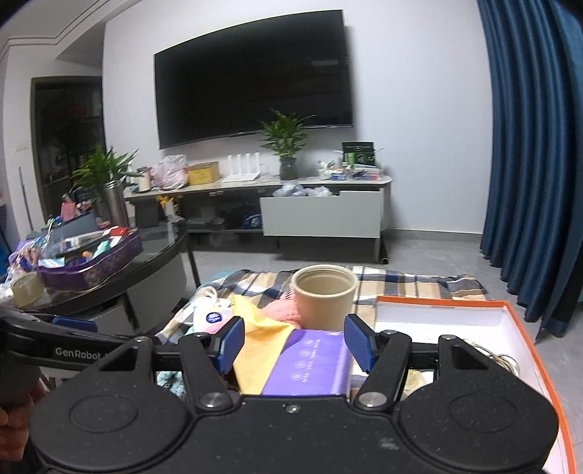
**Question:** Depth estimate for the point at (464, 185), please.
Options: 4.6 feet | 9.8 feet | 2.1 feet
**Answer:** 4.6 feet

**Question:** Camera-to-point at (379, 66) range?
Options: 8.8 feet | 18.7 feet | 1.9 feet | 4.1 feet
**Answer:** 4.1 feet

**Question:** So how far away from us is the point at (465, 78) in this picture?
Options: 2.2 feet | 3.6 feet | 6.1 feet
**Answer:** 3.6 feet

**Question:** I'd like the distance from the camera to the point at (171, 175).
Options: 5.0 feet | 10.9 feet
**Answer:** 5.0 feet

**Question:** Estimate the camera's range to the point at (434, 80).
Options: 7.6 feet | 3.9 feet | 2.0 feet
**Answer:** 3.9 feet

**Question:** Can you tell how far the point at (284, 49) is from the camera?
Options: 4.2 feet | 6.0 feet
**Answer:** 4.2 feet

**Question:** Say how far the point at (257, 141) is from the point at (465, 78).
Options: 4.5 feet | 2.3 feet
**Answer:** 4.5 feet

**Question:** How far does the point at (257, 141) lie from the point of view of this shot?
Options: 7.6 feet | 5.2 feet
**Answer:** 5.2 feet

